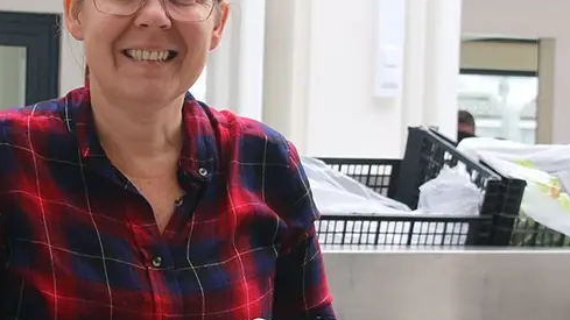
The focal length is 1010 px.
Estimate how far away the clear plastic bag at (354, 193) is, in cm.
263.1
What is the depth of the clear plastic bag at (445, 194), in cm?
265.0
